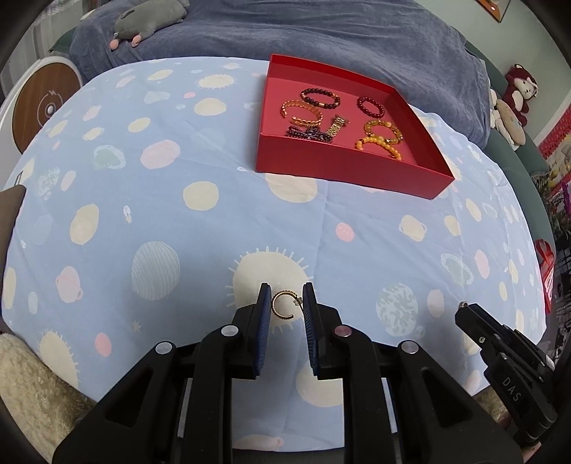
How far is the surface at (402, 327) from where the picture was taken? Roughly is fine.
0.17 metres
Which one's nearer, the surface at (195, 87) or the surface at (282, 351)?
the surface at (282, 351)
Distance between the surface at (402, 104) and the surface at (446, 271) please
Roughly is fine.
0.29 metres
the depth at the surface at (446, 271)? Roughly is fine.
0.20 metres
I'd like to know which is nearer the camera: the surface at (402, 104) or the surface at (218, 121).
the surface at (218, 121)
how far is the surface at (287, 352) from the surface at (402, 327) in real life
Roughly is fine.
0.11 metres
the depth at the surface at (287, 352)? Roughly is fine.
0.14 metres
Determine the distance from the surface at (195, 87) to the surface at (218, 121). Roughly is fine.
0.12 metres
